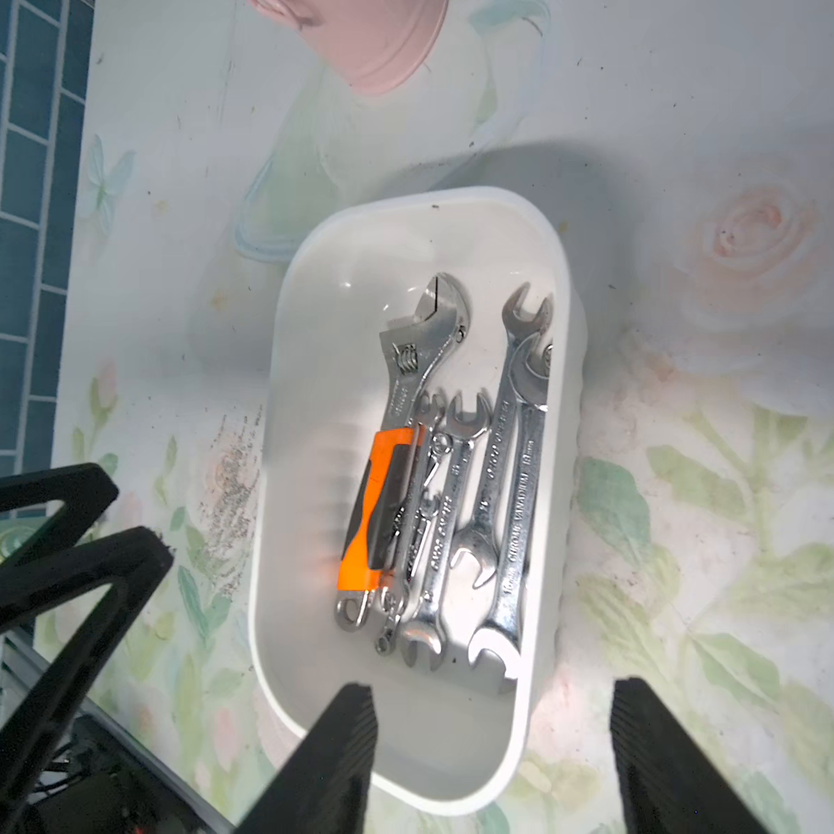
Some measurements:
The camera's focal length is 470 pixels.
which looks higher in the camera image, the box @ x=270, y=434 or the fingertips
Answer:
In the camera image, the box @ x=270, y=434 appears higher than the fingertips.
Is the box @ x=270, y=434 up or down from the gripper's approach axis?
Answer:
Shift down.
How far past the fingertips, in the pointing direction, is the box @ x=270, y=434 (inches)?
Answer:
Close to 6.4 inches.
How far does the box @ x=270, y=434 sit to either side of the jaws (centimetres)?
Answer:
Around 11.4 centimetres to the left.
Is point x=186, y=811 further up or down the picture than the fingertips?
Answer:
In the picture, point x=186, y=811 appears further down.
